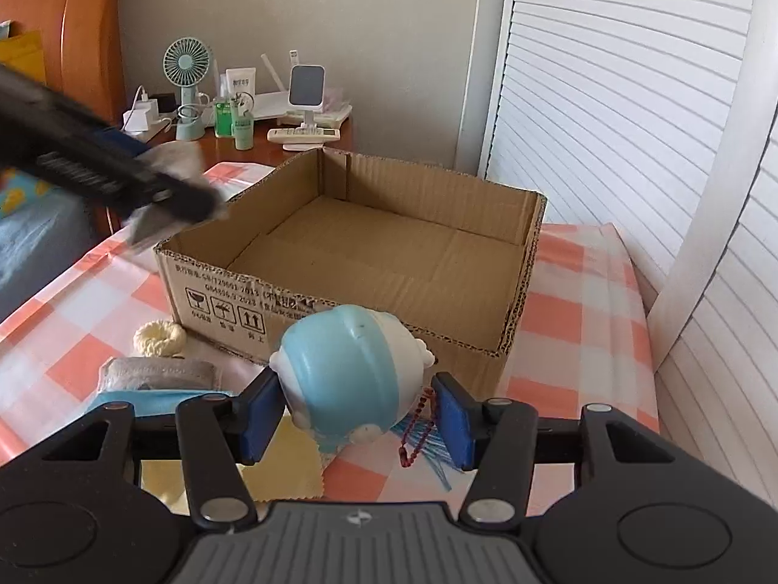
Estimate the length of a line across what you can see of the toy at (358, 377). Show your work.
Physical size ~ 3.9 cm
Edge pixels: (328, 309), (383, 433)
Size in pixels = sqrt((383 - 328)**2 + (433 - 309)**2) = 136 px
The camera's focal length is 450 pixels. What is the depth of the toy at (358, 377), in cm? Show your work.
Depth = focal length * physical size / size in pixels = 450 * 3.9 / 136 = 12.9 cm
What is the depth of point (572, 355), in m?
0.336
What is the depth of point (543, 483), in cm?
24.5
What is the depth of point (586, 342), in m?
0.348
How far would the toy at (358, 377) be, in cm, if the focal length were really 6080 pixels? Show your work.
Depth = focal length * physical size / size in pixels = 6080 * 3.9 / 136 = 174.4 cm
